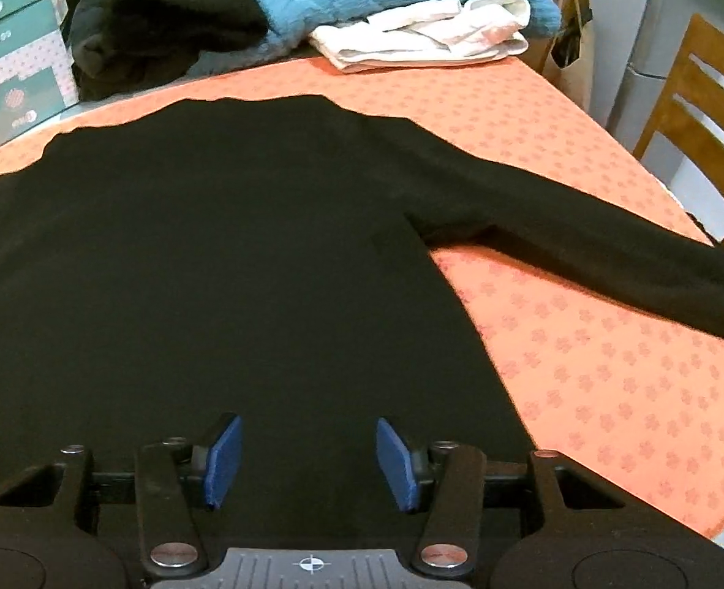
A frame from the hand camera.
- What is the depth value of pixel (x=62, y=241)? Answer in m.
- Approx. 0.29 m.
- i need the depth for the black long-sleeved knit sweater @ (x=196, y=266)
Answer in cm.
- Approx. 28 cm.
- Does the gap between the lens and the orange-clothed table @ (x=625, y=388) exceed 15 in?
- No.
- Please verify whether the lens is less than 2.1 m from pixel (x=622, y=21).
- Yes.
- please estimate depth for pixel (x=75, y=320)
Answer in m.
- Approx. 0.25 m.
